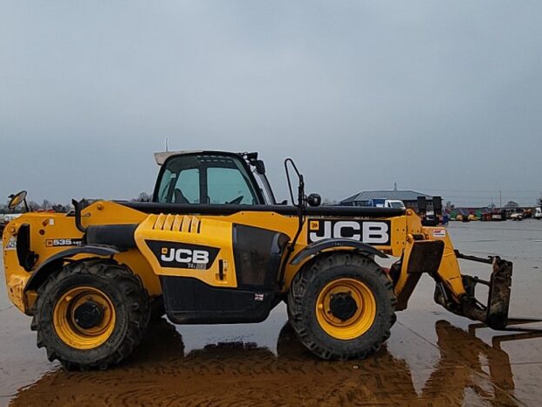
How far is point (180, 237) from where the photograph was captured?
4.39 m

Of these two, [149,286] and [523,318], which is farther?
[523,318]

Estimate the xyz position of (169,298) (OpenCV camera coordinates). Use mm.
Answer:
(-930, 870, 4408)

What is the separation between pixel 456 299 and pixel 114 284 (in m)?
3.64

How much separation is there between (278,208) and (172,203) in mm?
1225

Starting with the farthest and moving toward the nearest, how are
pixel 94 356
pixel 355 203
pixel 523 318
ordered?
pixel 355 203, pixel 523 318, pixel 94 356

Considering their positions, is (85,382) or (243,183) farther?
(243,183)

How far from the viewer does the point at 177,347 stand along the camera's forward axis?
5180 millimetres

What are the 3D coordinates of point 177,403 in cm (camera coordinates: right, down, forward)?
(-71, 152, 367)

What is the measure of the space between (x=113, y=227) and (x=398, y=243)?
2.93m

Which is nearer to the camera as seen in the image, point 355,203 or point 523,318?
point 523,318

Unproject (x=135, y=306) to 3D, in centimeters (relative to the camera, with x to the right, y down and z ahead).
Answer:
(-122, 93, 433)

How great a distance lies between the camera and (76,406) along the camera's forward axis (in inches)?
143

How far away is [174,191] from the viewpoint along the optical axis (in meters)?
5.48

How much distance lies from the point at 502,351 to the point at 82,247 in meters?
4.25

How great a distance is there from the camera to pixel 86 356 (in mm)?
4326

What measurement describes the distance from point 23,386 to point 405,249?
383 cm

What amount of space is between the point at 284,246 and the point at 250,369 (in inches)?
46.8

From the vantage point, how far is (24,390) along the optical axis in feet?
13.0

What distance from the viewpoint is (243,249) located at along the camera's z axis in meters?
4.52

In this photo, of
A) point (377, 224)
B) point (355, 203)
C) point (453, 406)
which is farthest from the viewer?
point (355, 203)

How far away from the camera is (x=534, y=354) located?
188 inches

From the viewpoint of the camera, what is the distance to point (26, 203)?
5.22 metres
